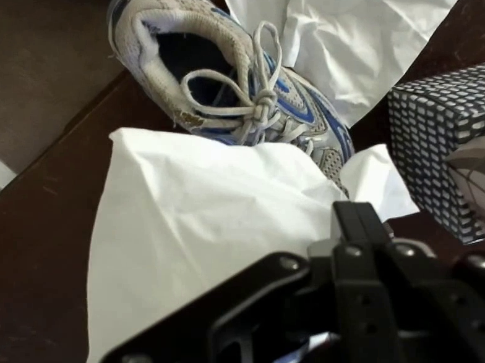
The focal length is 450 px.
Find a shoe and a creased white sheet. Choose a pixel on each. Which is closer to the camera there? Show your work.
Shoe: pixel (238, 99), depth ≈ 33.2 cm
Creased white sheet: pixel (357, 7), depth ≈ 41.0 cm
Depths: 33.2 < 41.0
Closer: shoe
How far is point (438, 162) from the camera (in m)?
0.384
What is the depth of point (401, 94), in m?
0.426
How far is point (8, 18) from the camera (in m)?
1.070
